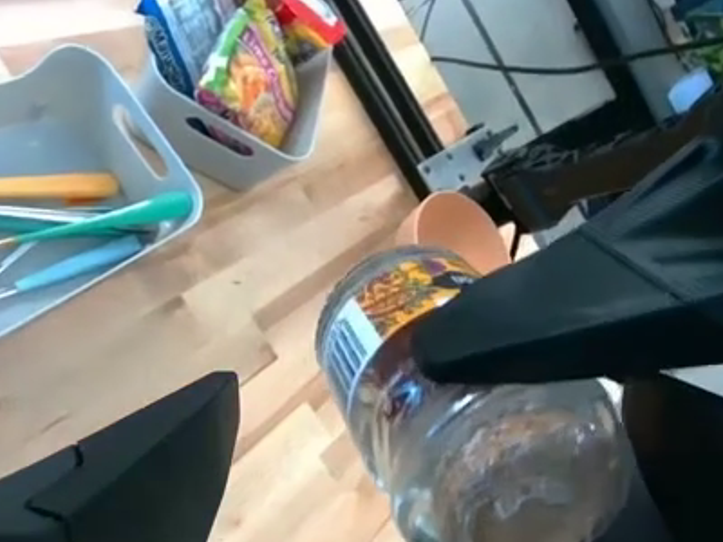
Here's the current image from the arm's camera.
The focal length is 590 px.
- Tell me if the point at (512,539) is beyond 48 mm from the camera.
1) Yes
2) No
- 1
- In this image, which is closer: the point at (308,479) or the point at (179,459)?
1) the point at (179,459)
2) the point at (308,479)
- 1
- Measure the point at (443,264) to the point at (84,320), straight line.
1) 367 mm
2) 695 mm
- 1
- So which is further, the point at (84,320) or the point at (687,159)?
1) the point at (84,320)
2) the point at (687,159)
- 1
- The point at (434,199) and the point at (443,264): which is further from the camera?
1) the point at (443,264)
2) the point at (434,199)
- 2
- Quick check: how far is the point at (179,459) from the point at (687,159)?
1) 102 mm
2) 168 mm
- 1
